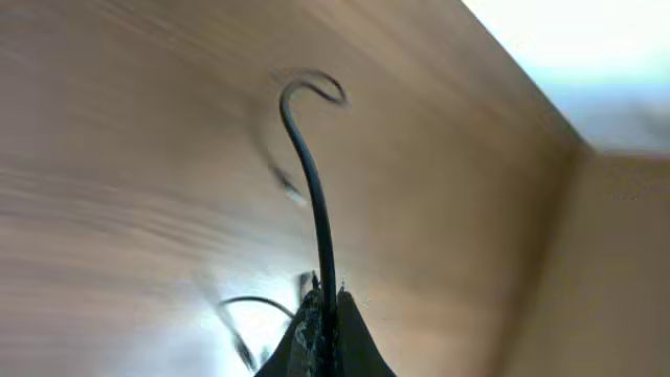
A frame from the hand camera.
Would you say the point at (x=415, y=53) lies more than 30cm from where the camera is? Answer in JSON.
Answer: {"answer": true}
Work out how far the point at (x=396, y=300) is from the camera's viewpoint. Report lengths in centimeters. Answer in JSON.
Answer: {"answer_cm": 53.5}
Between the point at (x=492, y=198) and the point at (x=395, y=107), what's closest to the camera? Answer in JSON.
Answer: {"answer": "point at (x=395, y=107)"}
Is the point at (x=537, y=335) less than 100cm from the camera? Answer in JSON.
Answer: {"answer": true}
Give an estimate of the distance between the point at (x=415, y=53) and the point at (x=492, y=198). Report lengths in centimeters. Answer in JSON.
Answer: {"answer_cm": 32.7}
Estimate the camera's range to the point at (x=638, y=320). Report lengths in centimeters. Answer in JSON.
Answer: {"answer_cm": 64.8}
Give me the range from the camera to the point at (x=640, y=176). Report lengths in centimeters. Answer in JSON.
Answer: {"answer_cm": 71.6}
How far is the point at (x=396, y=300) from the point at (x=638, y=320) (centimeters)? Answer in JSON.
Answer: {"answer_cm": 50.5}
